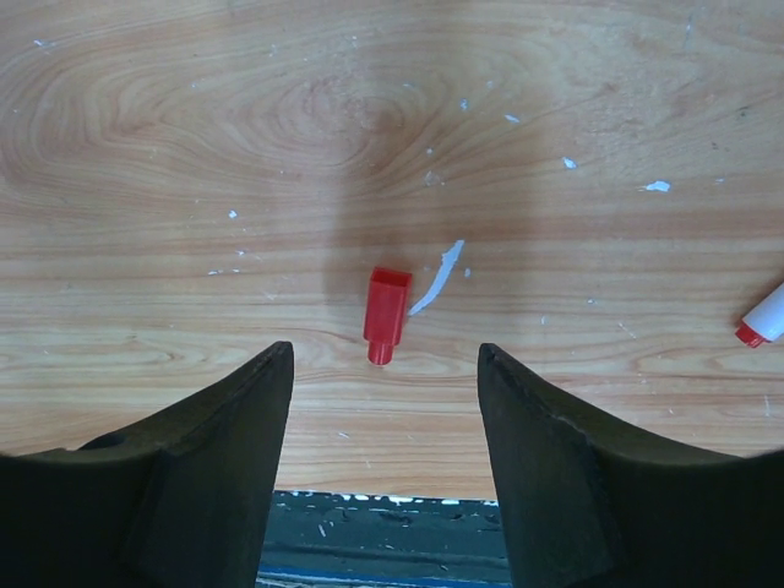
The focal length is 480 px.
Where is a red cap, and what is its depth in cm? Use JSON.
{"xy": [387, 294], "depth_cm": 15.6}
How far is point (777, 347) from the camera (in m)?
0.153
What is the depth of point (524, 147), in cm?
13.7
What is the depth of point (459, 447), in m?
0.197
